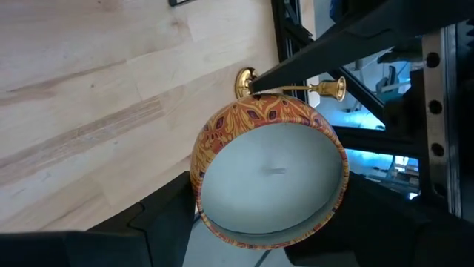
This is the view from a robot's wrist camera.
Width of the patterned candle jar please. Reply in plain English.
The span of the patterned candle jar from edge to edge is 5.5 cm.
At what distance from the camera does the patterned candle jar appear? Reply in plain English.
Measured from the camera, the patterned candle jar is 9.1 cm away.
